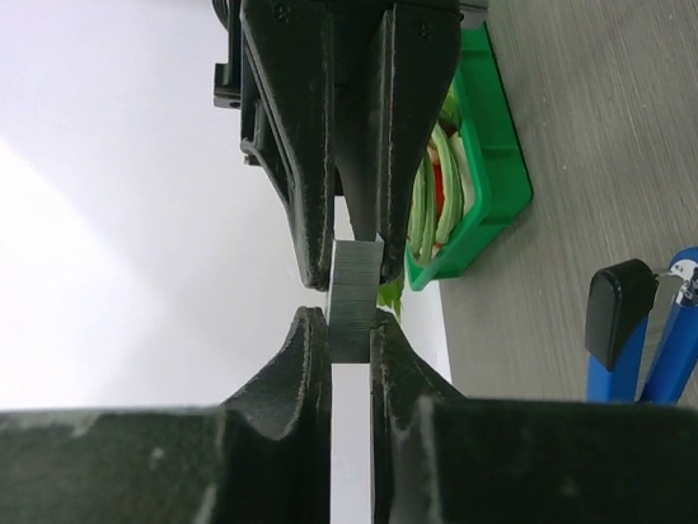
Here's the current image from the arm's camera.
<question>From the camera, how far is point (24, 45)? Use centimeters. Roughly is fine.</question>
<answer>74 centimeters</answer>
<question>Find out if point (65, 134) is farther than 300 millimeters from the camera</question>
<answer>yes</answer>
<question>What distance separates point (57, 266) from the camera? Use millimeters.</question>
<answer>676 millimeters</answer>
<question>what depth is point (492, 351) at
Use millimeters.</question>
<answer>563 millimeters</answer>
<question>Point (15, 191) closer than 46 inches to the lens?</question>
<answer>yes</answer>
